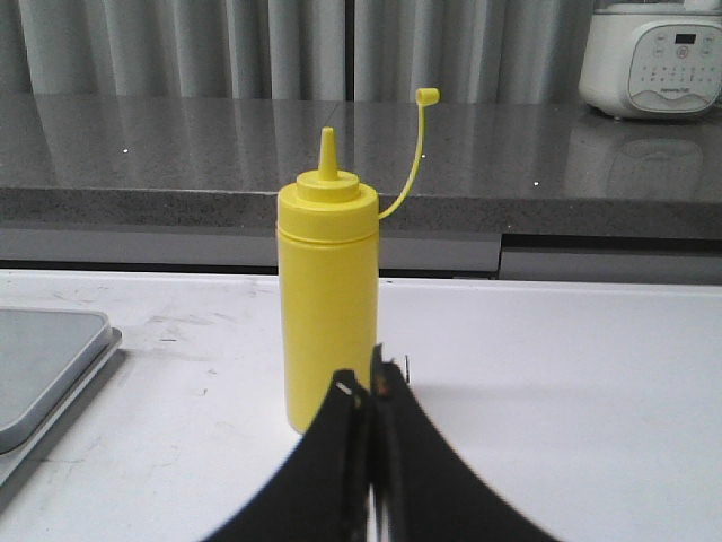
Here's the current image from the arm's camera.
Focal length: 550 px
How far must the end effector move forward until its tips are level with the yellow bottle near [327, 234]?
Approximately 19.7 centimetres.
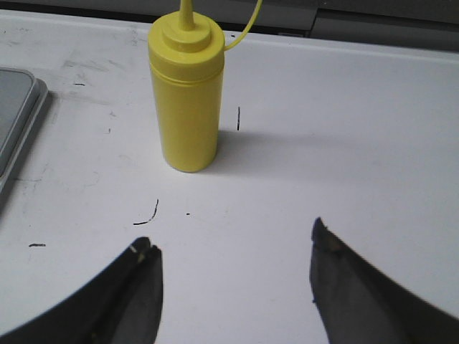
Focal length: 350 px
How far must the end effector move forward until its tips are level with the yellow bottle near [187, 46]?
Approximately 18.1 centimetres.
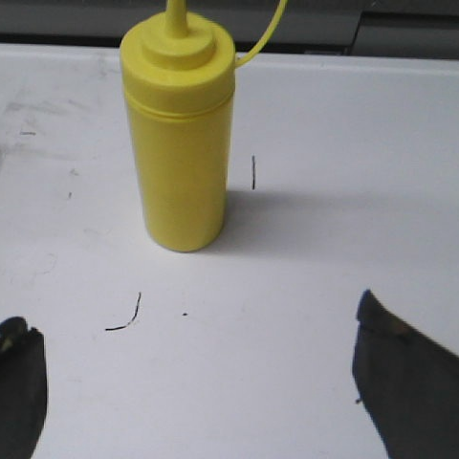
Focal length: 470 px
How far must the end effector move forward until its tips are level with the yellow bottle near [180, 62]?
Approximately 14.5 centimetres.
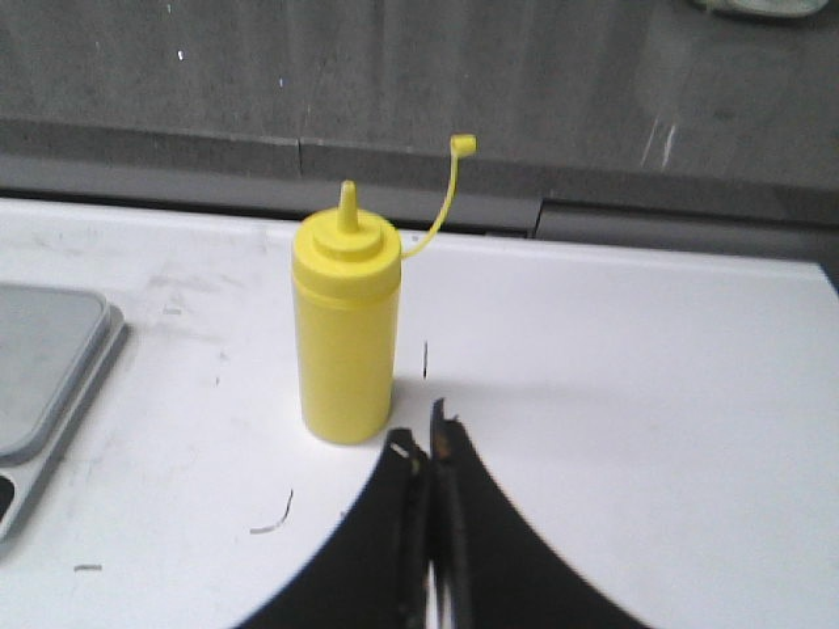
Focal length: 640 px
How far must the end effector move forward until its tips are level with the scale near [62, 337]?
Approximately 31.4 centimetres.
